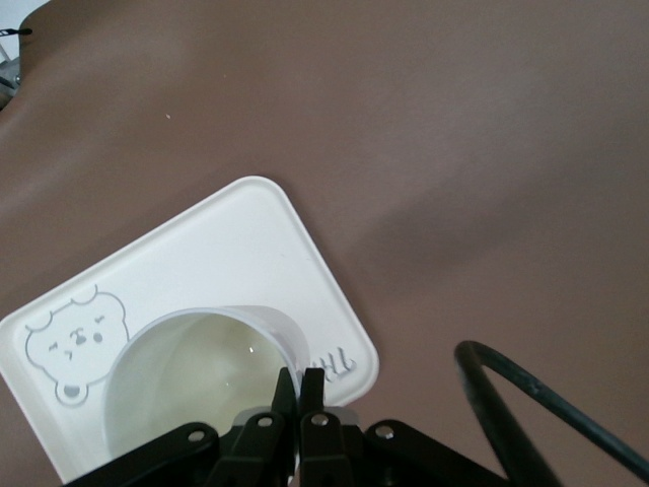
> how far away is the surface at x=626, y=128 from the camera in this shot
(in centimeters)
35.1 centimeters.
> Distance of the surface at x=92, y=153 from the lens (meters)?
0.364 meters.
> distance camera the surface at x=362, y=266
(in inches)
14.1 inches.
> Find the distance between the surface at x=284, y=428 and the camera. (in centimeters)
11.6 centimeters.
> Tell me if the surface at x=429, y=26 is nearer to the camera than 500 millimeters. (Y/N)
Y.
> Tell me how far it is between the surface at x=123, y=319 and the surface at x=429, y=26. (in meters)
0.391 meters.
